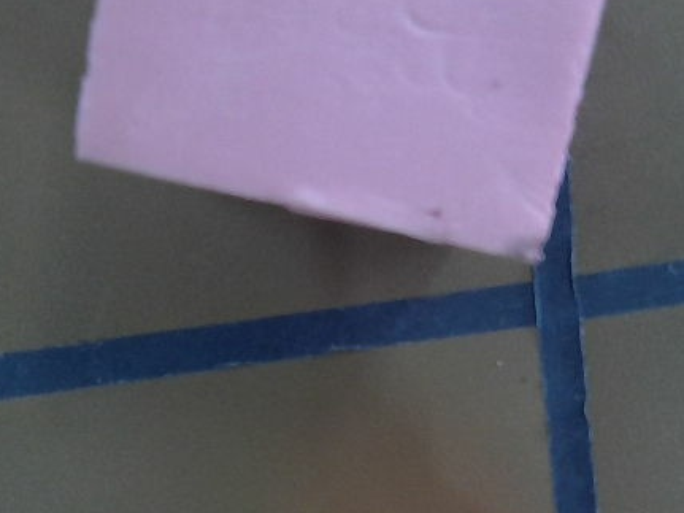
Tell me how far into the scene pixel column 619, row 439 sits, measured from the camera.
6.4 inches

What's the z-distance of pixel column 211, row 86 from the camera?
3.8 inches

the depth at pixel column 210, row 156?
3.8 inches

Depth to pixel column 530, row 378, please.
6.4 inches

